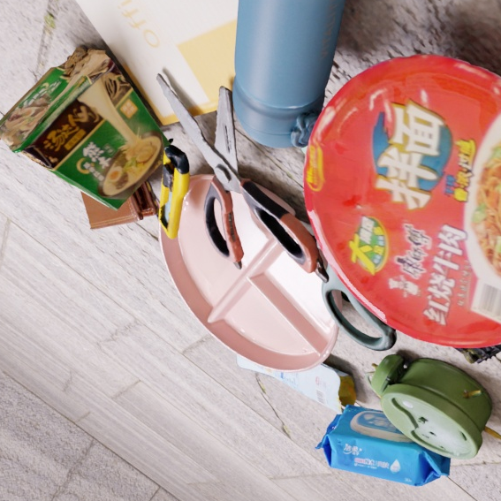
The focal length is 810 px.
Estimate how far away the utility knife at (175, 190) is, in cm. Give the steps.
Edge pixels: (178, 148), (169, 238)
Real span parallel to the image plane ≈ 8.4 cm
Apparent span = sqrt((178 - 169)^2 + (238 - 148)^2) = 90 px
Distance = focal length * real span / apparent span = 810 * 8.4 / 90 = 75.6 cm
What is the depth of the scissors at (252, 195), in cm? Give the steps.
Edge pixels: (158, 74), (324, 275)
Real span parallel to the image plane ≈ 22.6 cm
Apparent span = sqrt((324 - 158)^2 + (275 - 74)^2) = 261 px
Distance = focal length * real span / apparent span = 810 * 22.6 / 261 = 70.1 cm
